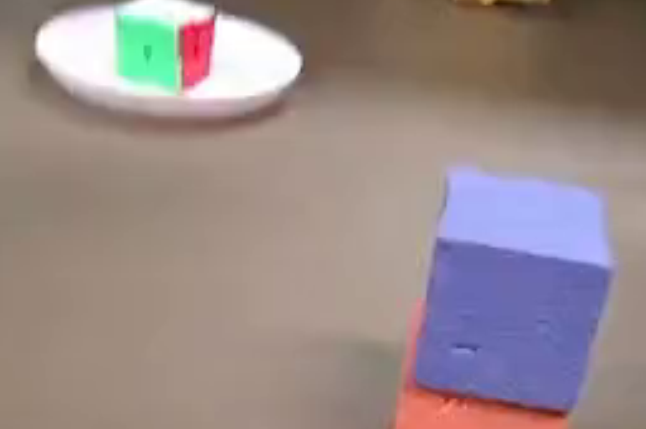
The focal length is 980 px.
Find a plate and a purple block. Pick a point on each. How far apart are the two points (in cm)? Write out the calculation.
Plate: at (258, 64), depth ≈ 72.6 cm
Purple block: at (521, 276), depth ≈ 32.7 cm
Offset in the image plane ≈ 23.6 cm
Depth offset = 72.6 - 32.7 = 39.9 cm
Total distance = √(offset in the image plane² + depth offset²) = √(23.6² + 39.9²) = 46.4 cm
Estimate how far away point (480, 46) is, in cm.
91.3
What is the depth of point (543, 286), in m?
0.329
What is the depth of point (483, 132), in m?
0.734
